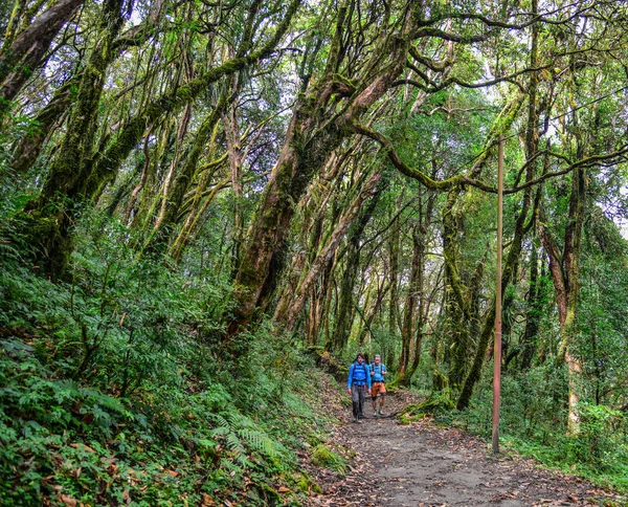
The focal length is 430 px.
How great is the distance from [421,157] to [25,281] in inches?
511

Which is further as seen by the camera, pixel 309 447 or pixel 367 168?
pixel 367 168

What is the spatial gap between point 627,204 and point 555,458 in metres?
10.7

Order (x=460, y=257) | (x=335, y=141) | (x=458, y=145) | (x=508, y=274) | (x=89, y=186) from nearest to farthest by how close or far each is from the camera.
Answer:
(x=89, y=186) < (x=335, y=141) < (x=508, y=274) < (x=458, y=145) < (x=460, y=257)

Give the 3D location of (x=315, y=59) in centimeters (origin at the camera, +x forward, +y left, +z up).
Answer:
(1222, -4, 547)

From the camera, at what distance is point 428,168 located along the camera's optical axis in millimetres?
19266

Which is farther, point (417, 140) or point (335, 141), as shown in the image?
point (417, 140)

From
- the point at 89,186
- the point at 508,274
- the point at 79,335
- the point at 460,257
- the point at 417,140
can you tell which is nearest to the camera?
the point at 79,335

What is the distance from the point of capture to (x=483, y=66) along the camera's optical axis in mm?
16078

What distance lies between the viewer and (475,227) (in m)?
19.1

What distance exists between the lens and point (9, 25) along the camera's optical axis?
27.8 ft

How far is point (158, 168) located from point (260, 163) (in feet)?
23.1

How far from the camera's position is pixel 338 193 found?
17.9 meters

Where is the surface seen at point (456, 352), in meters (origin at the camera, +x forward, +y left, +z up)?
(13.42, -4.42, -3.06)

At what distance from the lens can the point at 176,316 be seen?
4.61 metres

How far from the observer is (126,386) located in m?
4.19

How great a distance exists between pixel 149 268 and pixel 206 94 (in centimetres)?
811

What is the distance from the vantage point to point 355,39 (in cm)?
1231

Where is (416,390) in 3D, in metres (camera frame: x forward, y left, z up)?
(20.69, -4.86, -6.51)

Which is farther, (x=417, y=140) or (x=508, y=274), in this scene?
(x=417, y=140)

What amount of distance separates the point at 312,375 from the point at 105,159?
10.8 metres

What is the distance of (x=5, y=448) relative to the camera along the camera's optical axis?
8.55 ft

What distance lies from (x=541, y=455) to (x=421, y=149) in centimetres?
994
